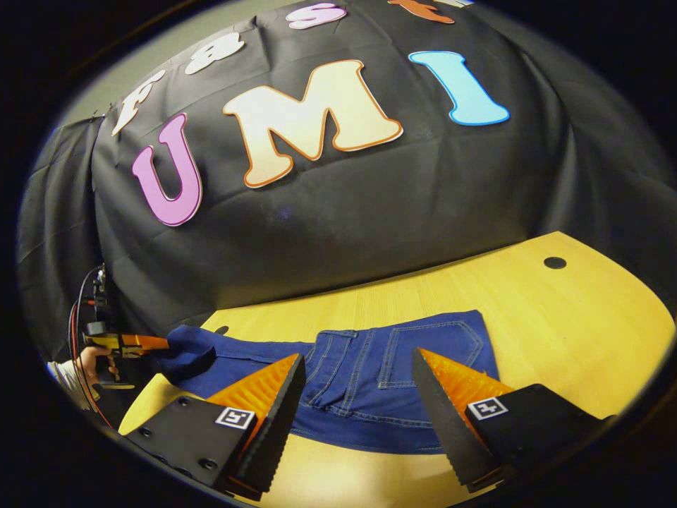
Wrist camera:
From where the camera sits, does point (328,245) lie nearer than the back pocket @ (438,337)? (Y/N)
N.
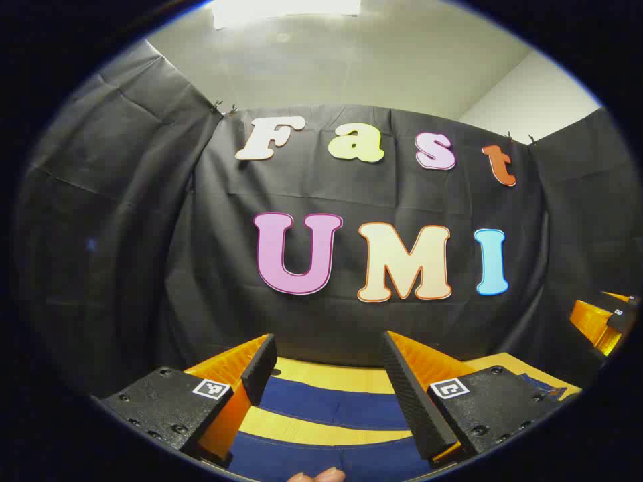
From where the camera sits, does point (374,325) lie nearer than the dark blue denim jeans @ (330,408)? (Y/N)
N.
